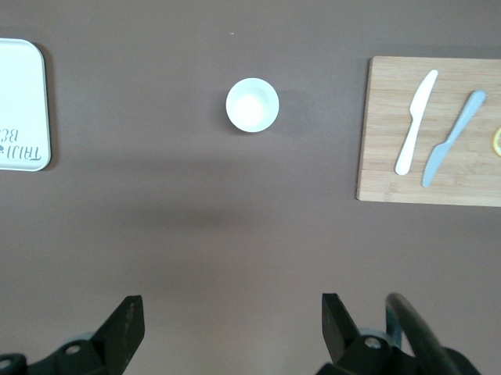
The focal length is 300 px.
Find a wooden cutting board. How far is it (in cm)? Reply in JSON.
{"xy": [466, 180], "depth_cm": 51.5}
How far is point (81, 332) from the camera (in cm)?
61.1
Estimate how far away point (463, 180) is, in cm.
51.5
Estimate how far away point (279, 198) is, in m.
0.545
